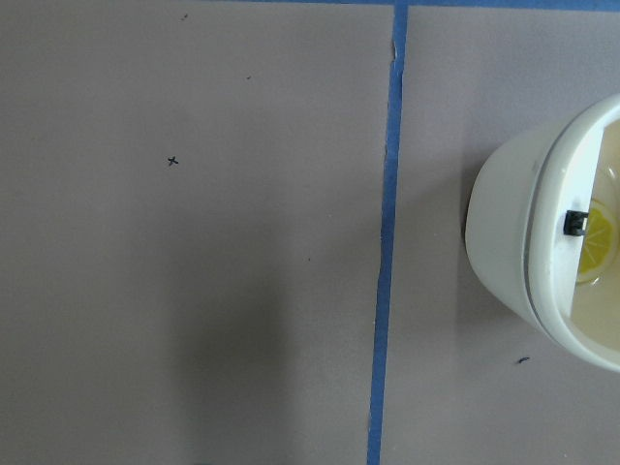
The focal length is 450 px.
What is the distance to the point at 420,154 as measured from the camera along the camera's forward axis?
334mm

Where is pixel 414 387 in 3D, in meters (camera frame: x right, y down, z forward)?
(0.080, 0.123, 0.350)

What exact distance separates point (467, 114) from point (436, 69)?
0.04 meters

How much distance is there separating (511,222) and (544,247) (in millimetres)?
27

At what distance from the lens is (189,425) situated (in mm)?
361

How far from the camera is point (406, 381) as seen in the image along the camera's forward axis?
1.147ft

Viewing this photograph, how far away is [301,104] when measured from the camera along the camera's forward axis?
1.100 feet

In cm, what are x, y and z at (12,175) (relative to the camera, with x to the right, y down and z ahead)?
(-23.5, -4.3, 35.0)

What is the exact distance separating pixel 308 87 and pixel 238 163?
7.7cm

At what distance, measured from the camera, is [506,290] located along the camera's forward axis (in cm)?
25.1

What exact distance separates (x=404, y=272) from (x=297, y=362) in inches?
4.30

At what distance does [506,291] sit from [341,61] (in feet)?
0.65

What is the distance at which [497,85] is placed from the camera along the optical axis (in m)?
0.33

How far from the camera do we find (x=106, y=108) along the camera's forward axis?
343 mm

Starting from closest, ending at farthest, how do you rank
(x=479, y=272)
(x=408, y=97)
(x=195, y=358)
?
(x=479, y=272)
(x=408, y=97)
(x=195, y=358)

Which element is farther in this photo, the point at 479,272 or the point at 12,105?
the point at 12,105

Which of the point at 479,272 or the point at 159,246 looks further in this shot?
the point at 159,246

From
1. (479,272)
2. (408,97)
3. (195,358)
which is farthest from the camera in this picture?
(195,358)

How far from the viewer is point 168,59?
13.28 inches

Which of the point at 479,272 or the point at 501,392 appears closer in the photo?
the point at 479,272

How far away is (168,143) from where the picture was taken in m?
0.34

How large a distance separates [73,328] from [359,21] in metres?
0.33

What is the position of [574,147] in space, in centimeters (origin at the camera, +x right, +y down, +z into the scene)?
(11.7, -3.7, 19.9)
